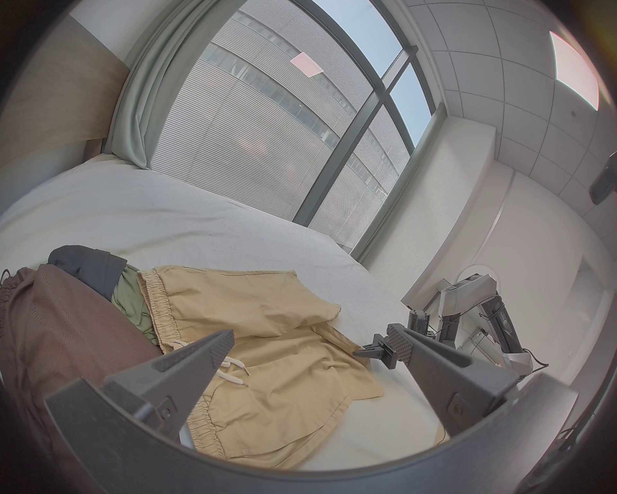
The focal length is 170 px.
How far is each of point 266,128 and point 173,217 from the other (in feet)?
3.092

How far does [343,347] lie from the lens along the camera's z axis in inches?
14.48

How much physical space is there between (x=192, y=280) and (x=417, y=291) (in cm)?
264.4

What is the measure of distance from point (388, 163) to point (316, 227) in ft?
4.033

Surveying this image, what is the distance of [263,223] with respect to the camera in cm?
96.1

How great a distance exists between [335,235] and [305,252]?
3.593ft

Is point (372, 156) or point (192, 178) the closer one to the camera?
point (192, 178)

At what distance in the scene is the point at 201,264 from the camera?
0.372 m

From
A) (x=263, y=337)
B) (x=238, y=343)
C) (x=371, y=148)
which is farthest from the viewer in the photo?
(x=371, y=148)

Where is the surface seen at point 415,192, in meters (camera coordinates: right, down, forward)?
(1.398, -0.720, 1.875)

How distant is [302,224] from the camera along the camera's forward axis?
1.546m

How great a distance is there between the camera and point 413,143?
6.040 feet

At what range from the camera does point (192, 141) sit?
31.25 inches

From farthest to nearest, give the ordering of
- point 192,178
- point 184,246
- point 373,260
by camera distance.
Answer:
point 373,260 → point 192,178 → point 184,246

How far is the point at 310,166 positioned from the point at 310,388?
149.5 cm

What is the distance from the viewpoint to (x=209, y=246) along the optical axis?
1.499 ft

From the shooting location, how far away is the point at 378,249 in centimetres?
213.6

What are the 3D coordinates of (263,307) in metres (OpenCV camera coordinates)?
(-0.092, 0.125, 0.328)

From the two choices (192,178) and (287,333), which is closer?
(287,333)

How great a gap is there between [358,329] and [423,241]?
1.822m

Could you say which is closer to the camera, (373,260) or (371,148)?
(371,148)

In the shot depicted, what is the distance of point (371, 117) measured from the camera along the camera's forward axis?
1.238 m

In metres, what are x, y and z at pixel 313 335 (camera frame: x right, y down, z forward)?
(0.013, 0.211, 0.369)
